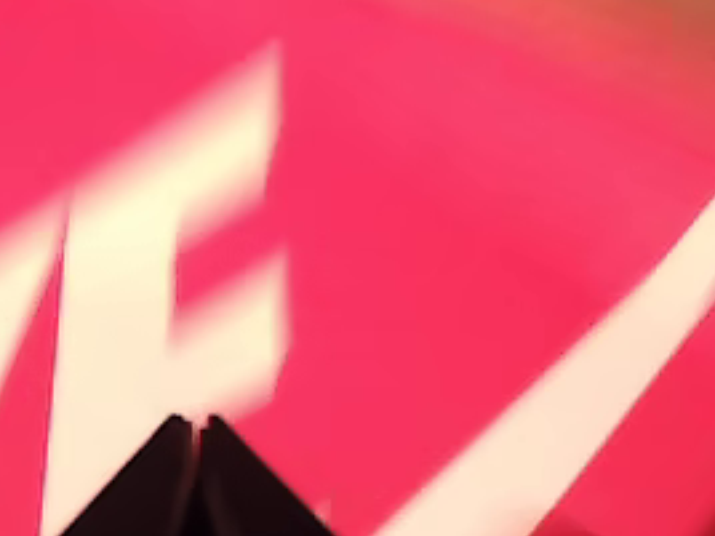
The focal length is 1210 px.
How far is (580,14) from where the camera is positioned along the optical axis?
36.0 centimetres

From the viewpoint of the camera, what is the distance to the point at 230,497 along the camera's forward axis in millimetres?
109

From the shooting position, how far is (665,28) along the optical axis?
1.139ft

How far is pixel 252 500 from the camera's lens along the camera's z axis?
0.357 ft

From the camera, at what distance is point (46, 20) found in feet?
0.899

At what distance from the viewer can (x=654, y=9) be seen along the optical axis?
1.154 feet

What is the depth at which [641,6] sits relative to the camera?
0.354m
